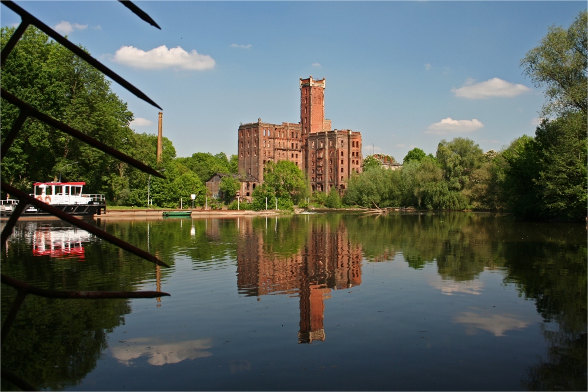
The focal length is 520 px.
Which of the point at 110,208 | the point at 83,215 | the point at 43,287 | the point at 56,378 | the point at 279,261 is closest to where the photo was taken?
the point at 56,378

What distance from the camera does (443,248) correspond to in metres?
23.3

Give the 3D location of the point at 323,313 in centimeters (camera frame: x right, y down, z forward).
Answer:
(62, 246, 1092)

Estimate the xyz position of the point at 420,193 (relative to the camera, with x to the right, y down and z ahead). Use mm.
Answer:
(18748, -350, 77750)

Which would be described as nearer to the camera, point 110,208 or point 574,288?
point 574,288

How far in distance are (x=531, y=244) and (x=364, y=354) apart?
64.2 feet

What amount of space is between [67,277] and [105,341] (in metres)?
6.64

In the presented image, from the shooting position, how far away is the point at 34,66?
4350 centimetres

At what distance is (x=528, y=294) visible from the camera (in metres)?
12.7

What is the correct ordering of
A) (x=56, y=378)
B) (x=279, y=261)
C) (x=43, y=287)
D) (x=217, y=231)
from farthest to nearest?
(x=217, y=231) → (x=279, y=261) → (x=43, y=287) → (x=56, y=378)

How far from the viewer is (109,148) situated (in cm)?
254

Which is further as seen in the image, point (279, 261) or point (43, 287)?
point (279, 261)

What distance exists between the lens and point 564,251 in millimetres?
21438

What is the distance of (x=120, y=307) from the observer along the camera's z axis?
11.4 meters

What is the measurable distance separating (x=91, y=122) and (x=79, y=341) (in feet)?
153

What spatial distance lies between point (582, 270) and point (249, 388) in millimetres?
13377

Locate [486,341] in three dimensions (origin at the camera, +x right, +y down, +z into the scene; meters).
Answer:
(3.28, 2.47, 8.90)

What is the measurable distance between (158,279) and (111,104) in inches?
1909

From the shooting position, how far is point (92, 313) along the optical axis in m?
10.7

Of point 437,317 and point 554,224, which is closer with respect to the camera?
point 437,317

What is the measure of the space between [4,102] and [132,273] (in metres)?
30.4

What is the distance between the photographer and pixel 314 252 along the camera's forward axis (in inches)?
864

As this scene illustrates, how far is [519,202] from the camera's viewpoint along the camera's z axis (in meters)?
48.2
